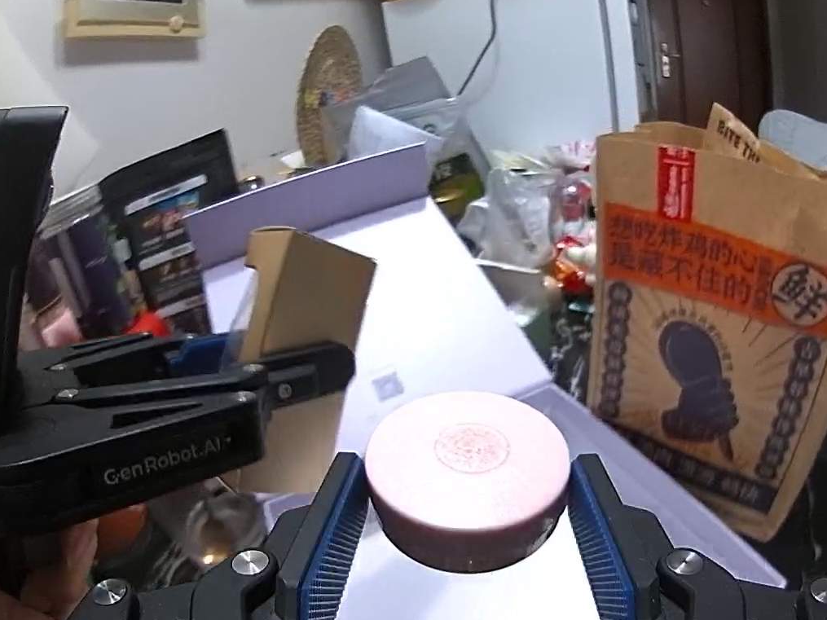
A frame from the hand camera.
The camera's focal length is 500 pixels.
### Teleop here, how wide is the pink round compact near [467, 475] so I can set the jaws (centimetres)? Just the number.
4.5

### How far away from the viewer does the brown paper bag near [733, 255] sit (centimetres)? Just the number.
22.1

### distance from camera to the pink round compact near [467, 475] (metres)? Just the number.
0.109

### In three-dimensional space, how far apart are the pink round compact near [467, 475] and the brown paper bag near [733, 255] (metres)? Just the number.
0.186

